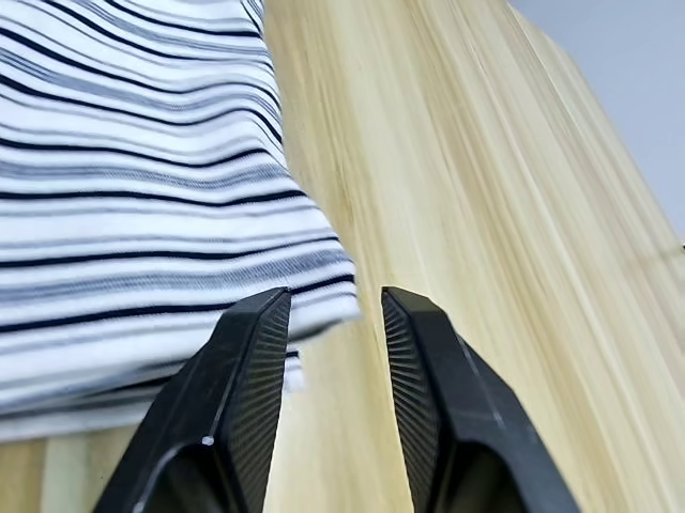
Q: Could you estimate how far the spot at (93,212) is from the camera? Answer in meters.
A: about 0.111 m
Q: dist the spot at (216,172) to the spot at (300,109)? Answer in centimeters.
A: about 8.7 cm
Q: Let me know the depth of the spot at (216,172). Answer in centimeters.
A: about 14.3 cm
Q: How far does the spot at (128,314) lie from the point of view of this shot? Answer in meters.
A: about 0.102 m
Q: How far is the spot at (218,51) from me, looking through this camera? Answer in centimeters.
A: about 17.8 cm
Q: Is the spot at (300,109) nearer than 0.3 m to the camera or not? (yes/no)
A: yes
